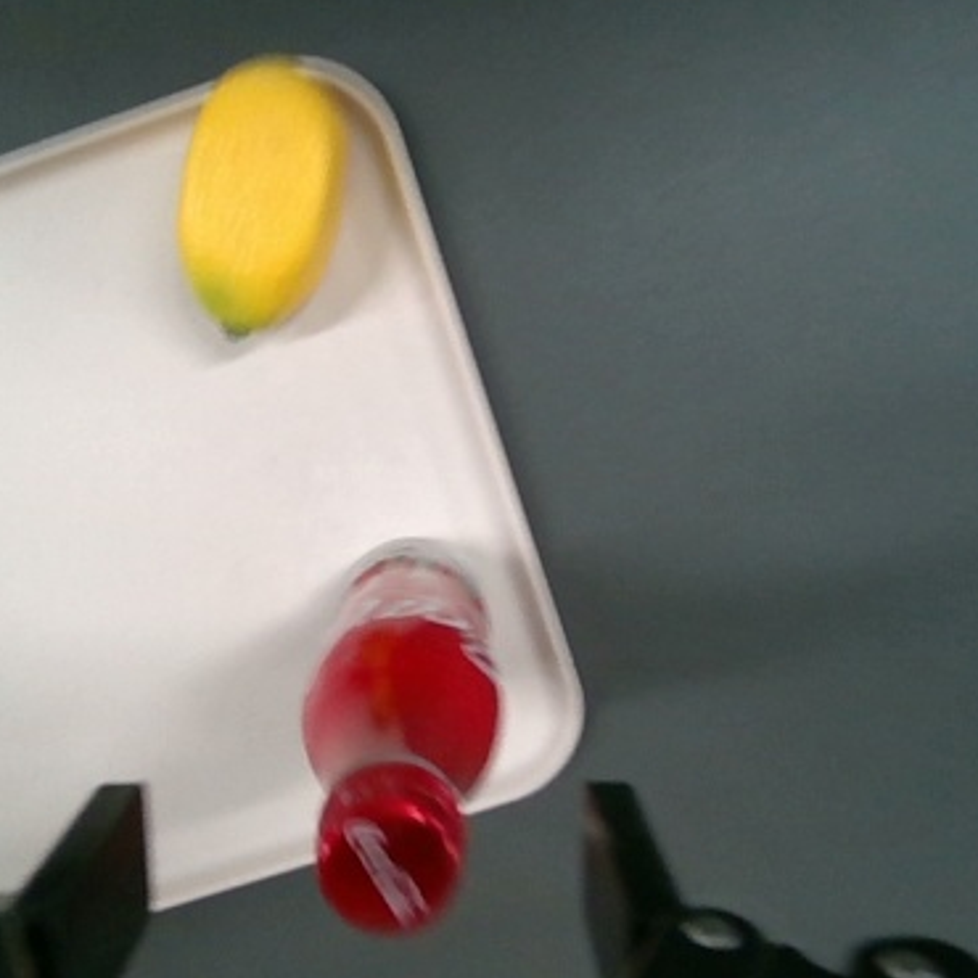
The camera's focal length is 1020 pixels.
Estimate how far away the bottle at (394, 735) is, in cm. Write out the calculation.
Physical size: about 4.9 cm
Opposite edges: (305, 712), (487, 760)
Size in pixels = sqrt((487 - 305)^2 + (760 - 712)^2) = 188 px
Depth = focal length * physical size / size in pixels = 1020 * 4.9 / 188 = 26.6 cm
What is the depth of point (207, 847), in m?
0.382
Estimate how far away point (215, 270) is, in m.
0.316
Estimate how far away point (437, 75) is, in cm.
35.2
